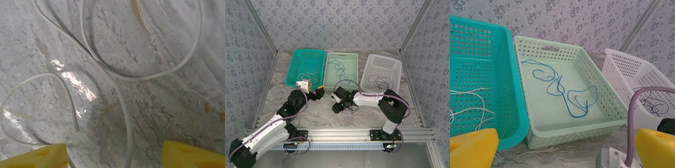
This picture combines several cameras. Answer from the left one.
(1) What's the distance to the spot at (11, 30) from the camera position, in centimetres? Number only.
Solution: 11.2
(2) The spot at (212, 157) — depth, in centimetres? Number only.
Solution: 7.3
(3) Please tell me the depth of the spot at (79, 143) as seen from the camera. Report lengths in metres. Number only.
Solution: 0.109
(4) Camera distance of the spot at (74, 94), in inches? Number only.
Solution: 4.2
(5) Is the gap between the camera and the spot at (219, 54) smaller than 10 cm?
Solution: yes
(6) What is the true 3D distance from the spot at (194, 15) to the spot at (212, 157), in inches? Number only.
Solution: 2.3
